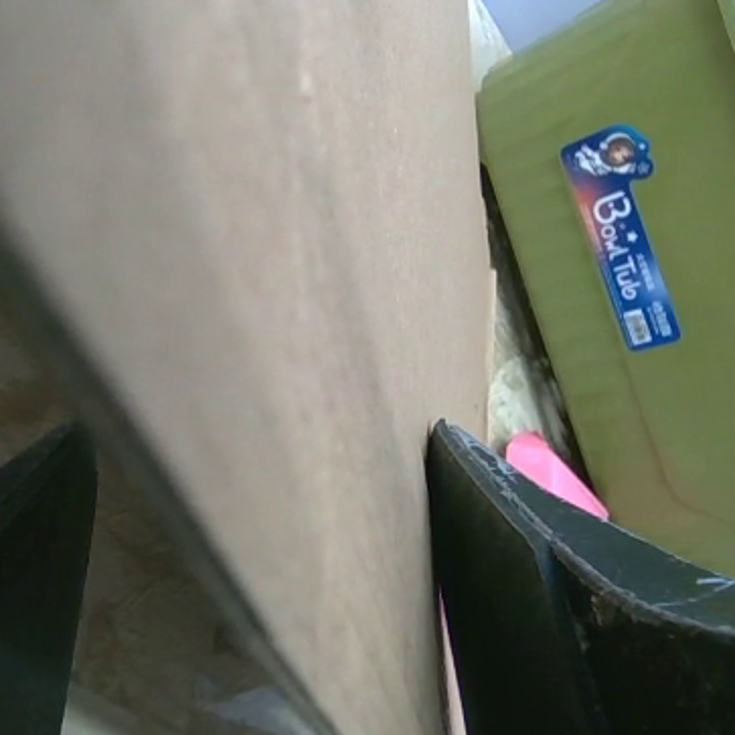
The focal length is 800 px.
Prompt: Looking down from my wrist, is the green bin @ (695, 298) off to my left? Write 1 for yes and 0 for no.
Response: 0

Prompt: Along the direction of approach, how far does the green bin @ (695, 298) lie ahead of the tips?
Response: 20.0 cm.

